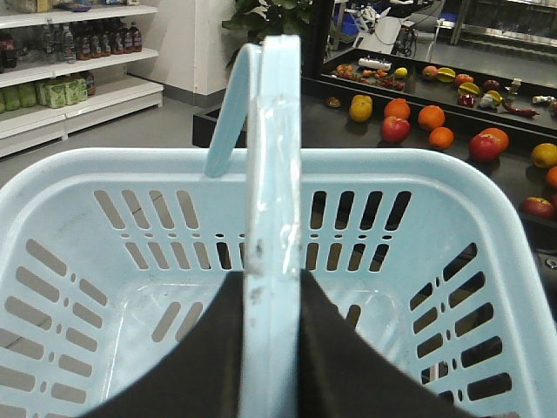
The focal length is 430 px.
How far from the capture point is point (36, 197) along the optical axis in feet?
0.799

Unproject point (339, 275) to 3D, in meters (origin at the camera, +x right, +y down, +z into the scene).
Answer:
(0.057, 0.068, 0.346)

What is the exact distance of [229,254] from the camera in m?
0.325

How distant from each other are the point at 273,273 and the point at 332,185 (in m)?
0.163

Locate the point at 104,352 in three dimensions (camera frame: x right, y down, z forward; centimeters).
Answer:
(-12.0, 11.8, 31.6)

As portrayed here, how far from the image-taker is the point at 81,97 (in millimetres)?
2862

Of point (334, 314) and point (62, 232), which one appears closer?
point (334, 314)

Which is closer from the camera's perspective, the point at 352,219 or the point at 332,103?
the point at 352,219

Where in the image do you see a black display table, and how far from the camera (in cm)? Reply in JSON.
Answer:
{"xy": [348, 131], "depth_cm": 155.2}

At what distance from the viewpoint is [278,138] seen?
114mm

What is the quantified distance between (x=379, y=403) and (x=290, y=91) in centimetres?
8.2

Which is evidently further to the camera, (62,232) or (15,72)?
(15,72)

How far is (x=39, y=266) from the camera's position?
24.8 centimetres

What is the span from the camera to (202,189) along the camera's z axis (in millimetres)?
256

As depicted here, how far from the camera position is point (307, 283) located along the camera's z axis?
0.345 feet

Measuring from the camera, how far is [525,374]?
18.5 cm

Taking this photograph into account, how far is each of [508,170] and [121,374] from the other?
140.4 cm

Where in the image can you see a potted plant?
(265, 17)

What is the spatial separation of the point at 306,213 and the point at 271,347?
219mm
